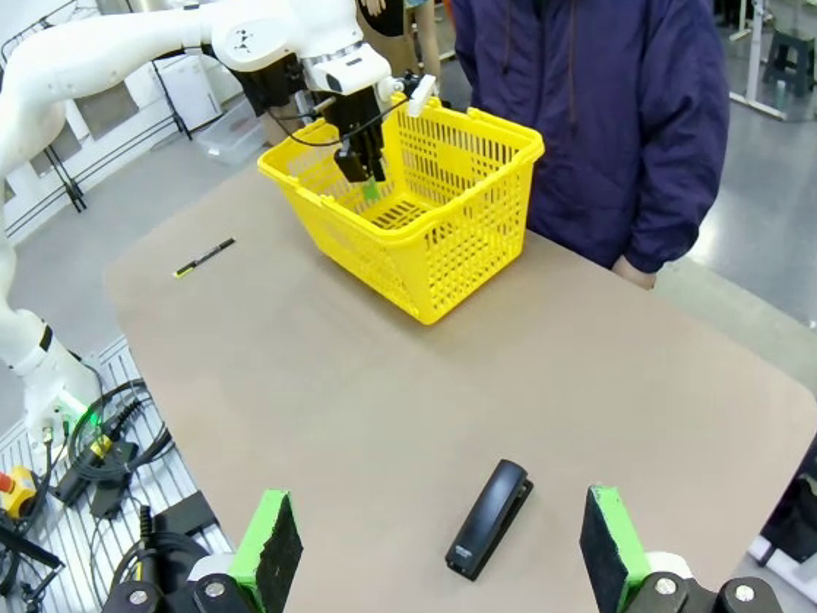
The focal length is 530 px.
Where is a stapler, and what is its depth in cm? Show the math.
Pixel: (491, 520)
Edges: (457, 573), (520, 467)
Span in pixels = sqrt((520 - 457)^2 + (573 - 467)^2) = 123 px
True span ≈ 11.7 cm
Depth = focal length * true span / span in pixels = 530 * 11.7 / 123 = 50.4 cm
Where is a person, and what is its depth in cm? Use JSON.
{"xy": [594, 103], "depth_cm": 61.0}
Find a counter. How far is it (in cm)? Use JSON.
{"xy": [405, 426], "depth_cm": 61.0}
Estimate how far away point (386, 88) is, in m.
0.605
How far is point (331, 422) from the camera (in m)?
0.635
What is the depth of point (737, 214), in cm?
205.1
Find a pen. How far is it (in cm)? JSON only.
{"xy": [202, 258], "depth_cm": 93.1}
